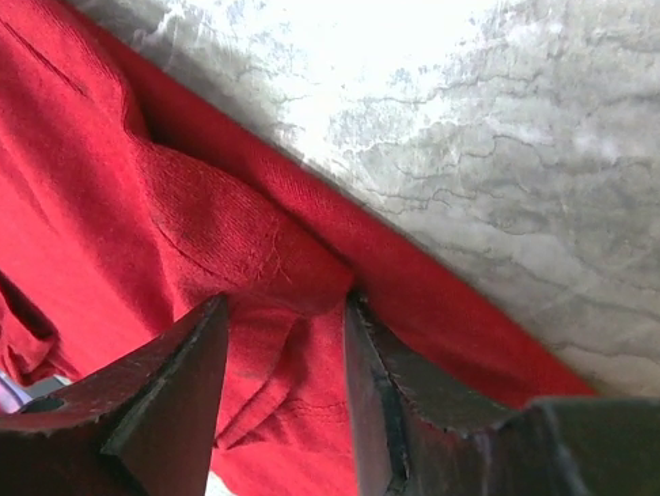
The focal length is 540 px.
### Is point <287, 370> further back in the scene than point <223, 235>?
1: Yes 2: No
1: Yes

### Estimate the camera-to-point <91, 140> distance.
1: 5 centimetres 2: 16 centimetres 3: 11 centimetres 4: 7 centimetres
2: 16 centimetres

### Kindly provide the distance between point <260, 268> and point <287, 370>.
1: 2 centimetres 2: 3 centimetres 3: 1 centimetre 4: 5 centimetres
4: 5 centimetres

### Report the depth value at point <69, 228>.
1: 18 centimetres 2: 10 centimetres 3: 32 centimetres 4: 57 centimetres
1: 18 centimetres

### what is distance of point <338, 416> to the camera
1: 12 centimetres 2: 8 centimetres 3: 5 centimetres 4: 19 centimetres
4: 19 centimetres

